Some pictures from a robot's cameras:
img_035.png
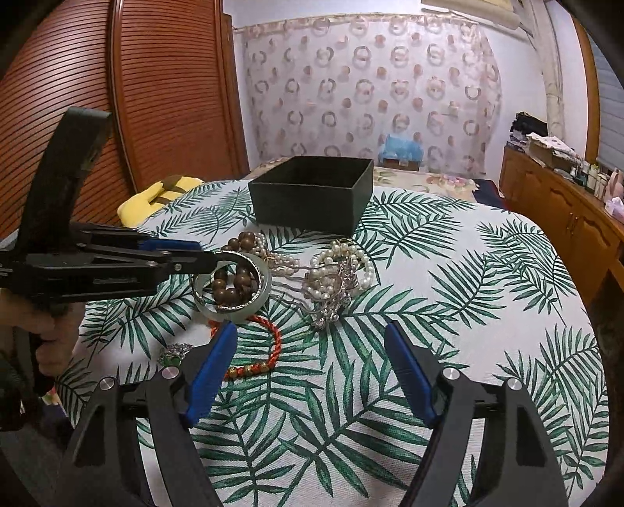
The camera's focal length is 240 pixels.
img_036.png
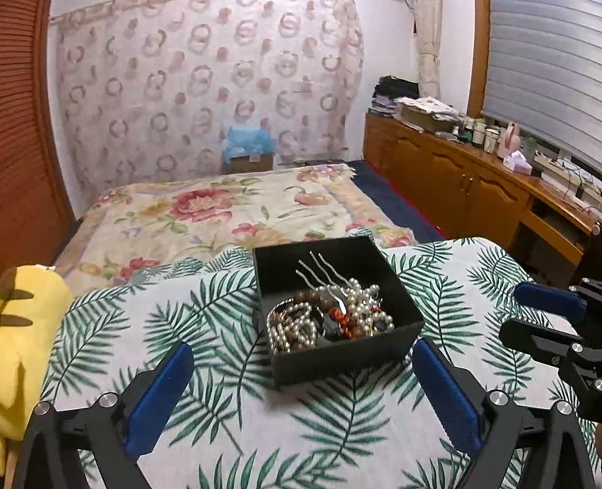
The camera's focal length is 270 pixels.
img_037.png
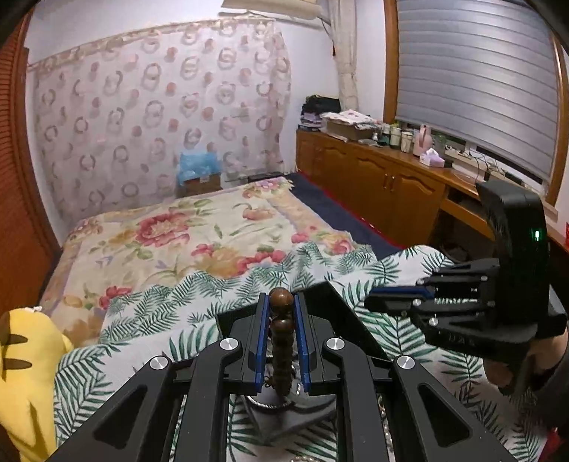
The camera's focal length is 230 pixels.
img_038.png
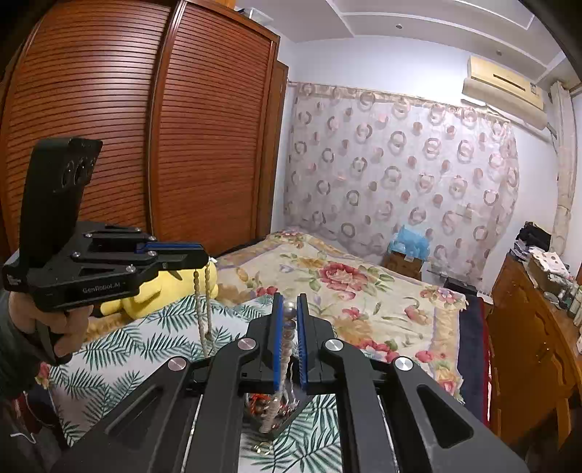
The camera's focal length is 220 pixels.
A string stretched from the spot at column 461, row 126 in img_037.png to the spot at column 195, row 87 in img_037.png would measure 204.8 cm.
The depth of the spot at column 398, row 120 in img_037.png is 162.2 cm.
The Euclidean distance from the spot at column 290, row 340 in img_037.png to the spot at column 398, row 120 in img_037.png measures 206.0 cm.
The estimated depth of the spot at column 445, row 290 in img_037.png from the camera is 16.1 cm.
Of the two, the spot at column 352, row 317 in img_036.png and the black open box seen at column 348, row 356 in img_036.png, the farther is the spot at column 352, row 317 in img_036.png.
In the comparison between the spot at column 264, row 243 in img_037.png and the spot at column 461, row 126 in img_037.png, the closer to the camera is the spot at column 264, row 243 in img_037.png.
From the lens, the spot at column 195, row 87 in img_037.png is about 149.9 cm away.
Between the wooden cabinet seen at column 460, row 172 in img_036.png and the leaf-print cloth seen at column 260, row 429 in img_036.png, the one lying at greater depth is the wooden cabinet.
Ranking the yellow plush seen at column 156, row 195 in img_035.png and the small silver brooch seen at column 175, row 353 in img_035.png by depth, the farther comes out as the yellow plush.
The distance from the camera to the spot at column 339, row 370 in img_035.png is 14.3 cm.
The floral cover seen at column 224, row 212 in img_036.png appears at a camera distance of 104.2 cm.
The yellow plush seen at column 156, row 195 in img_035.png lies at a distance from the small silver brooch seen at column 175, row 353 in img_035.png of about 68.2 cm.
